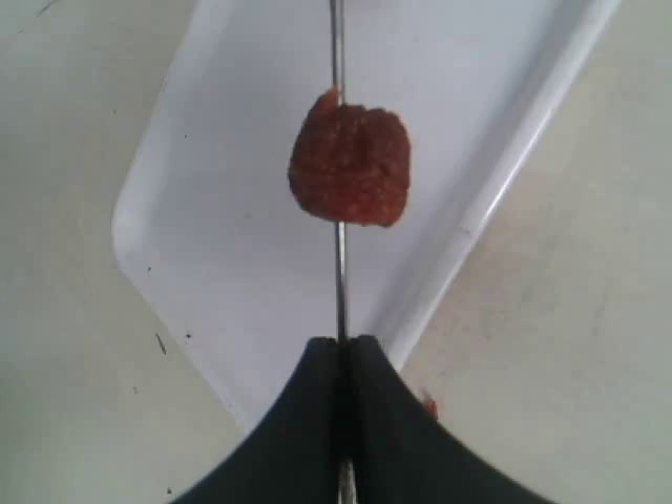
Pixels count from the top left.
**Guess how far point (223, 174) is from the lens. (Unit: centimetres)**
24.8 cm

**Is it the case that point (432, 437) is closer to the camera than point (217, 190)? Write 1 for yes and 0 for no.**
1

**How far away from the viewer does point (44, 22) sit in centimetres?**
40.3 cm

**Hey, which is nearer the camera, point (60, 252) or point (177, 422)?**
point (177, 422)

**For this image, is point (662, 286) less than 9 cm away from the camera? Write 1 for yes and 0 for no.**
0

